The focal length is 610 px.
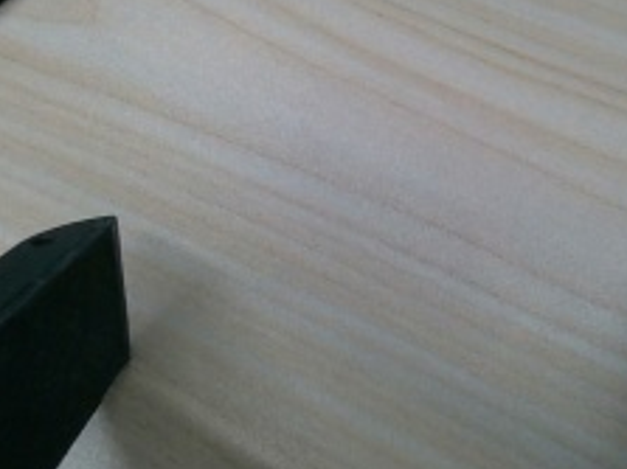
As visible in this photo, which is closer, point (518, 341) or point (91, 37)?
point (518, 341)

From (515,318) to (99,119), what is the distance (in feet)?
0.277

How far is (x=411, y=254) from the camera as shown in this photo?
104mm

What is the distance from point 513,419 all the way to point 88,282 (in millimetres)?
63

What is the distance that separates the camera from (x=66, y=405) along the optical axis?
7.0cm

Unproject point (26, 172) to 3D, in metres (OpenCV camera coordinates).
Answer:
(-0.052, -0.012, 0.115)

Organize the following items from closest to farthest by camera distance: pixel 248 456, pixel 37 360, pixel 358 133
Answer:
pixel 37 360
pixel 248 456
pixel 358 133

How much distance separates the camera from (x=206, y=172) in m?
0.113

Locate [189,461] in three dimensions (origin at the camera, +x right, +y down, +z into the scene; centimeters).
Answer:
(-1.8, 3.3, 9.3)

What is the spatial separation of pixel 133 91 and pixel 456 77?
6.4cm

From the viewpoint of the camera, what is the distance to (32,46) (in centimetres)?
12.8

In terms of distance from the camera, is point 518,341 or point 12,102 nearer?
point 518,341

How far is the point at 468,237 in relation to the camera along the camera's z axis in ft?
0.341

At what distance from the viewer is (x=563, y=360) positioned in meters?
0.095

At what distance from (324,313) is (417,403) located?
2.0cm

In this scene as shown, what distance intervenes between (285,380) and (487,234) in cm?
4.2

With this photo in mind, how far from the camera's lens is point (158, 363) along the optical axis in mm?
100

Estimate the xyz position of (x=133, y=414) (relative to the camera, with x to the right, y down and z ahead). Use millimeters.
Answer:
(-27, 27, 97)

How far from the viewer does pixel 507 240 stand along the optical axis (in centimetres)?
10.3

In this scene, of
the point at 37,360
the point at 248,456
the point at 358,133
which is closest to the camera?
the point at 37,360

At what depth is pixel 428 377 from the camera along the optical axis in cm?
9.5

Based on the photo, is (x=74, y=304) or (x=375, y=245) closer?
(x=74, y=304)

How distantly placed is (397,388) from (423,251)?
2.3 centimetres
